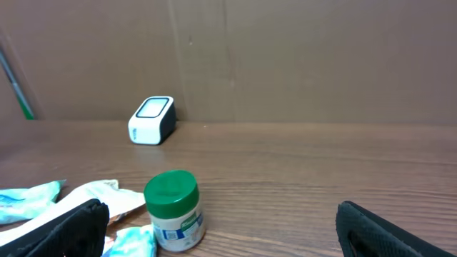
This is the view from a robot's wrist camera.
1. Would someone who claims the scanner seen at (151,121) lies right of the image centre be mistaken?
yes
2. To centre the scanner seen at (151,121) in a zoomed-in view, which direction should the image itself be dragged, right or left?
right
